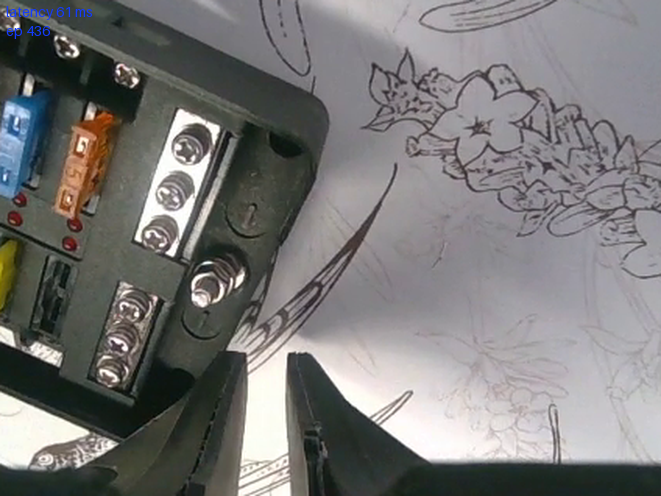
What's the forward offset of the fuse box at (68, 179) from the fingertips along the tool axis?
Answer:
About 7 mm.
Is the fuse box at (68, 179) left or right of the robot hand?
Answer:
Left.
